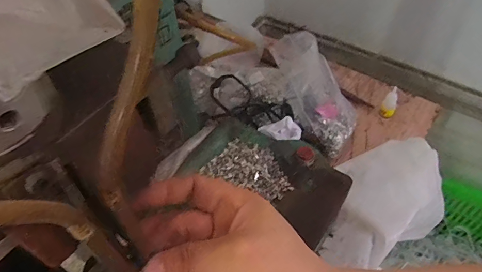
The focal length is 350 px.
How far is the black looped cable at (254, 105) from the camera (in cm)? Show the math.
Edge pixels: (209, 94), (292, 112)
Physical span ≈ 15.5 cm
Span in the image = √((292 − 209)² + (112 − 94)²) = 85 px
Depth = focal length × physical span / span in the image = 350 × 15.5 / 85 = 63.8 cm
